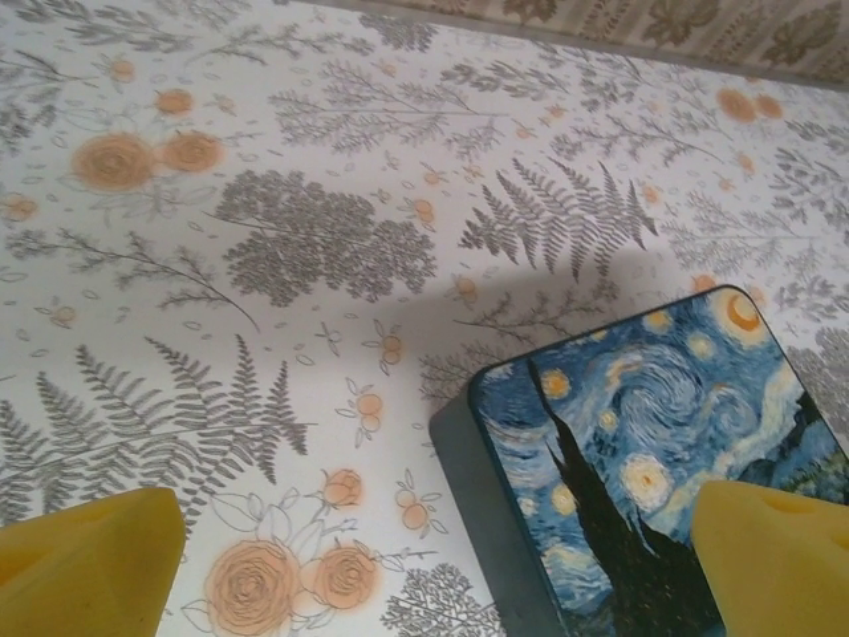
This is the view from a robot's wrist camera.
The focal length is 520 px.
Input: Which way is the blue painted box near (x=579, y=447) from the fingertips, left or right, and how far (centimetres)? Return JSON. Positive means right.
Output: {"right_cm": 6.0}
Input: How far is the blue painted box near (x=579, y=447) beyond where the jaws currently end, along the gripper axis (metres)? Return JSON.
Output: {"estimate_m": 0.100}
